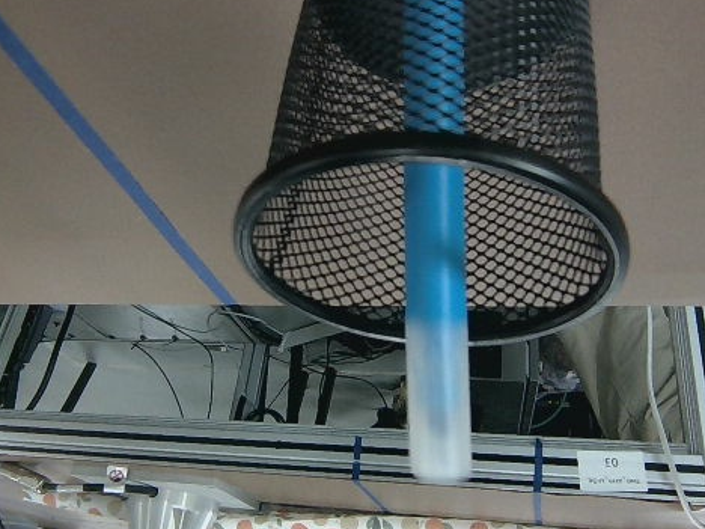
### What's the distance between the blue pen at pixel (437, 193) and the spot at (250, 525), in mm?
1280mm

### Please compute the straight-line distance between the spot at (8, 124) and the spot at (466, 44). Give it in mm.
231mm

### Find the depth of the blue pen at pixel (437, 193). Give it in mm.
164mm

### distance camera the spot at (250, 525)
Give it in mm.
1320mm

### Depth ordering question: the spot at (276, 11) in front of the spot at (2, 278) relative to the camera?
yes

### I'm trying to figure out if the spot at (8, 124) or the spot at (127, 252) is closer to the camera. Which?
the spot at (8, 124)

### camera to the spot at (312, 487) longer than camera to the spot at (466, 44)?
yes

